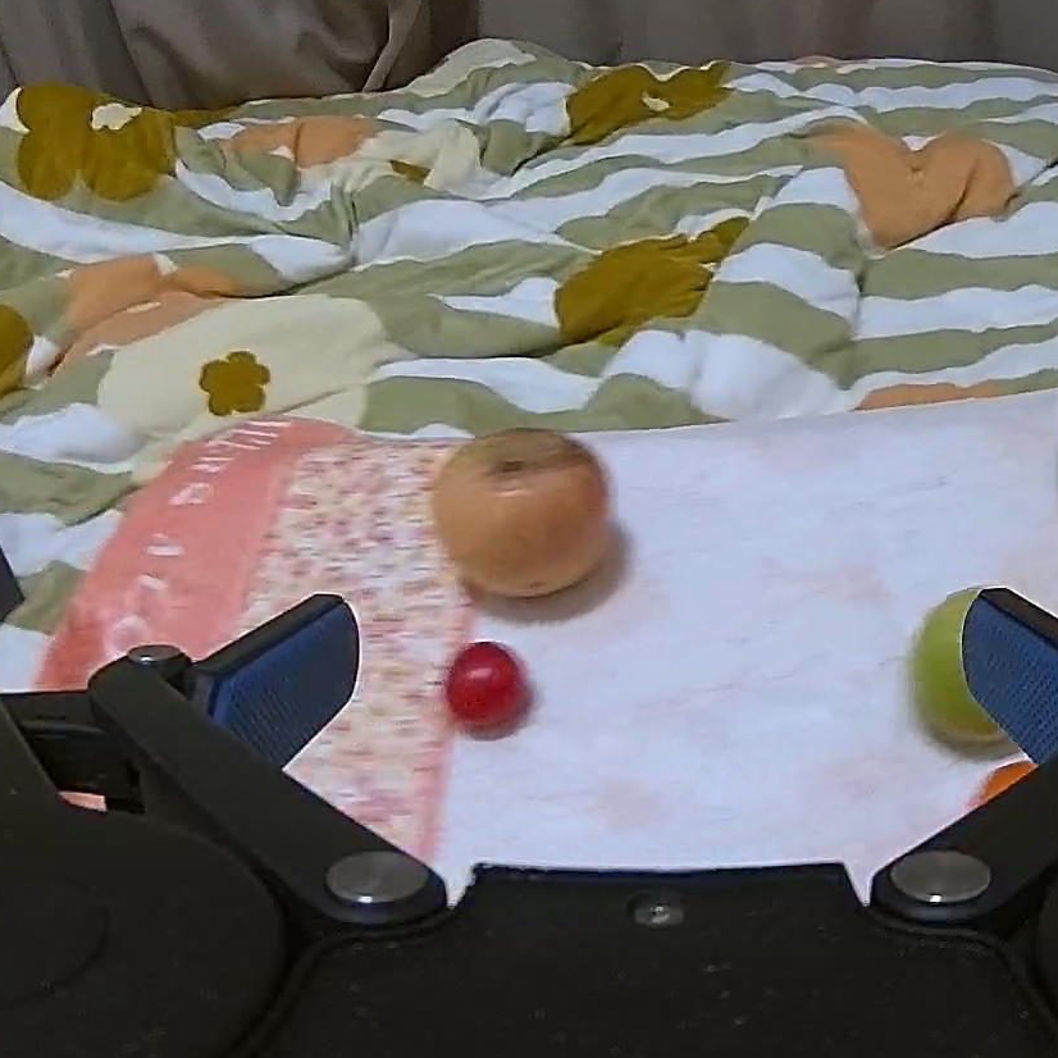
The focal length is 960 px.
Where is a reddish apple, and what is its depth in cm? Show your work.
Pixel: (520, 512)
Opposite edges: (434, 531), (611, 499)
Size in pixels = √((611 − 434)² + (531 − 499)²) = 180 px
Actual size ≈ 7.0 cm
Distance = focal length × actual size / size in pixels = 960 × 7.0 / 180 = 37.3 cm
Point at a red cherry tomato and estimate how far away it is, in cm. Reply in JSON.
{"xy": [486, 685], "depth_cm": 32.9}
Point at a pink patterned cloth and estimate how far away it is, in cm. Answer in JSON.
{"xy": [251, 519], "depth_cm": 42.8}
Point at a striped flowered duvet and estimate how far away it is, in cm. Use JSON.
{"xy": [597, 263], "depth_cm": 90.0}
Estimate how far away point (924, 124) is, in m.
1.142
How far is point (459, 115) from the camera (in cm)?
119.0
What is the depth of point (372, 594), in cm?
39.1
